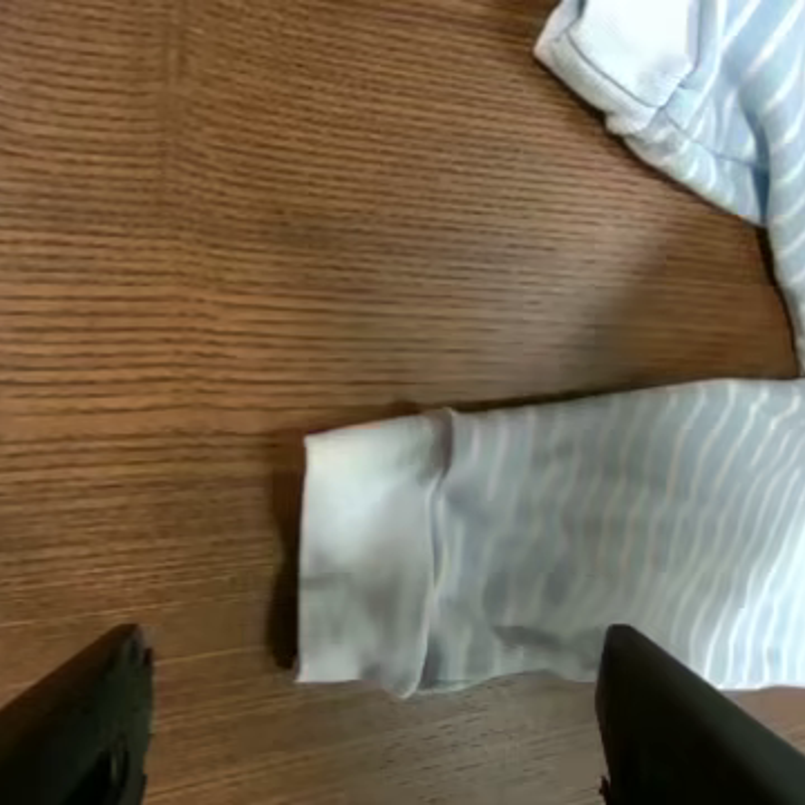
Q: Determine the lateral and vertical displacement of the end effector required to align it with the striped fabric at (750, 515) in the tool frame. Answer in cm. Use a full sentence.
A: The in-plane displacement from the gripper axis to the striped fabric at (750, 515) amounts to 12.2 cm right and 6.5 cm down.
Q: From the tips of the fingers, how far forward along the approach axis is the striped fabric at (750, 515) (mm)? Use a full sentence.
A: Along the gripper's pointing direction, the striped fabric at (750, 515) lies ahead of the fingertips by 127 mm.
